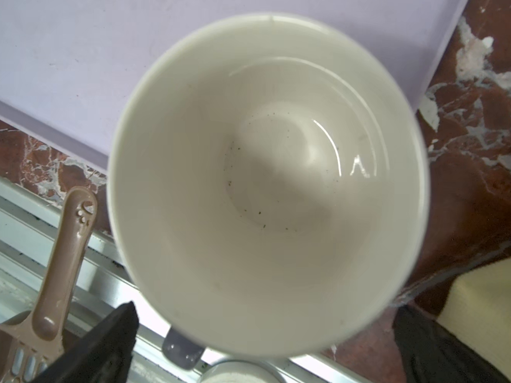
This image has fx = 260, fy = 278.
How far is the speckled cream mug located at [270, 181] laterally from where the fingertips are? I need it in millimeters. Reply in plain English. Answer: Approximately 7 mm right.
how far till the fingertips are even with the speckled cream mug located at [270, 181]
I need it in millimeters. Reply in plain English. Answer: 70 mm more.
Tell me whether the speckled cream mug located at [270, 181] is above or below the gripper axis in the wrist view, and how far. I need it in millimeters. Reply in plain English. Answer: You need 13 mm up.
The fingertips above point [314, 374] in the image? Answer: Yes.
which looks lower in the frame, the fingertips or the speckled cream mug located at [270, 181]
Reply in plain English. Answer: In the frame, the fingertips appear lower than the speckled cream mug located at [270, 181].
